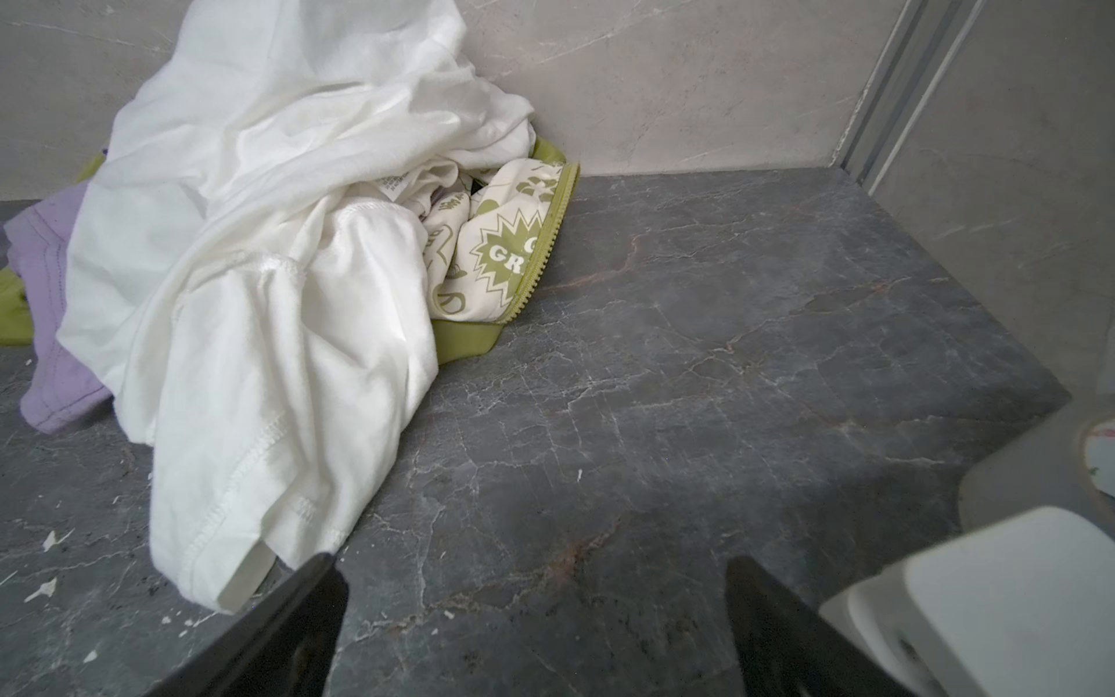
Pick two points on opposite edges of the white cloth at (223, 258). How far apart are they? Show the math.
Actual size ≈ 21.1 cm
Opposite edges: (84, 199), (433, 347)
Size in the image = √((433 - 84)² + (347 - 199)²) = 379 px
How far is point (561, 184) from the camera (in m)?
0.242
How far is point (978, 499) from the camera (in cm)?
16.9
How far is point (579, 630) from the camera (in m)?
0.151
